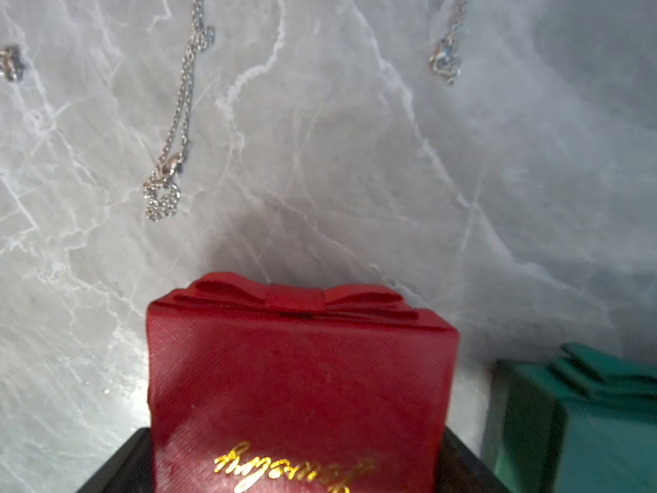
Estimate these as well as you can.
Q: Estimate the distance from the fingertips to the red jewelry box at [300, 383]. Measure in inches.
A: 0.9 in
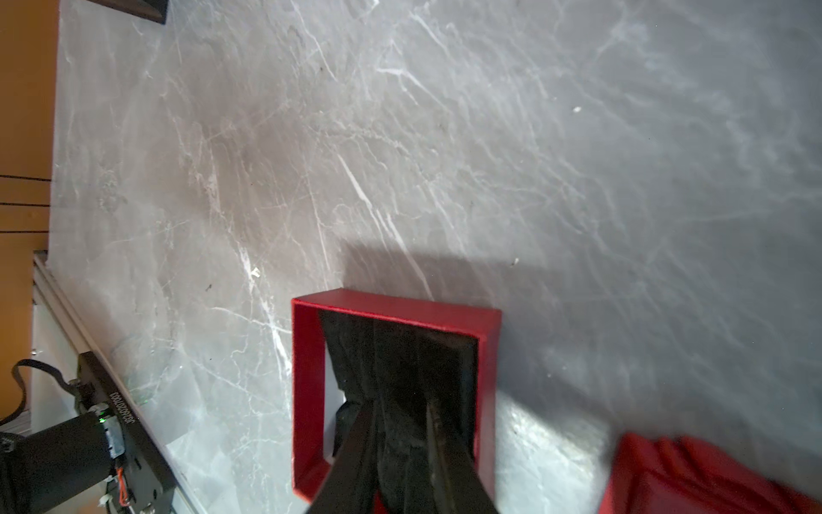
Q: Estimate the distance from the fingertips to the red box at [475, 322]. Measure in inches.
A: 1.5 in
